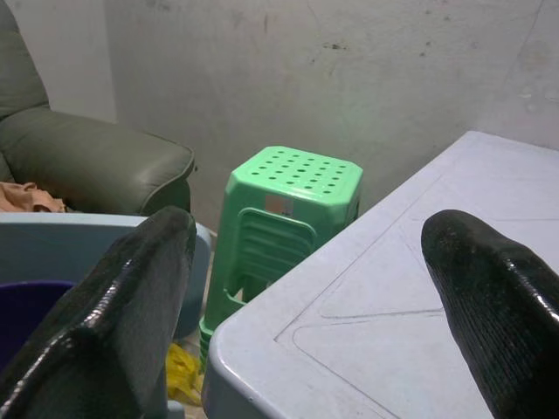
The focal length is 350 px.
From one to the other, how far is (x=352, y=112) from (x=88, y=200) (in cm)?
67.3

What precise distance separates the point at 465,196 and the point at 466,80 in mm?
508

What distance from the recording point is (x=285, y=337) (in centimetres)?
18.5

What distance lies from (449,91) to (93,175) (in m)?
0.839

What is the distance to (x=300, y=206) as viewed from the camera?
2.339 feet

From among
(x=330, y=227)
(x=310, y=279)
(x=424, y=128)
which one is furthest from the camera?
(x=424, y=128)

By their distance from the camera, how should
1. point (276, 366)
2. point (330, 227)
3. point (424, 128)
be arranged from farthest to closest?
point (424, 128) > point (330, 227) > point (276, 366)

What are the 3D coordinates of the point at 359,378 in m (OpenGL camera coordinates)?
(0.038, -0.082, -0.167)

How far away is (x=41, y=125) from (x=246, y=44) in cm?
59.7

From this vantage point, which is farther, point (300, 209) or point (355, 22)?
point (355, 22)

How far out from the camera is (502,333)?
0.068 m

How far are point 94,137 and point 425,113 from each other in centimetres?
80.9

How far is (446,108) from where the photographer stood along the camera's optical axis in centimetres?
80.9

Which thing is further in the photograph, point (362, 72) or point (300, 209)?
point (362, 72)

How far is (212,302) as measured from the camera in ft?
2.835

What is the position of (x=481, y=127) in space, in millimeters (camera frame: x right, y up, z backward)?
(455, 173, -793)

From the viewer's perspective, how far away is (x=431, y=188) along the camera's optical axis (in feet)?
1.356

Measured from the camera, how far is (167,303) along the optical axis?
80mm

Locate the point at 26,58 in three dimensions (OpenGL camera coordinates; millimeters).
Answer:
(-725, 420, -1014)

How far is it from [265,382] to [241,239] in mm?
631

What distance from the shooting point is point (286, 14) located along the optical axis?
92.2 centimetres

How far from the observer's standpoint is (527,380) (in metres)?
0.063

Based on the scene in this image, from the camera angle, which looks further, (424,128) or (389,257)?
(424,128)
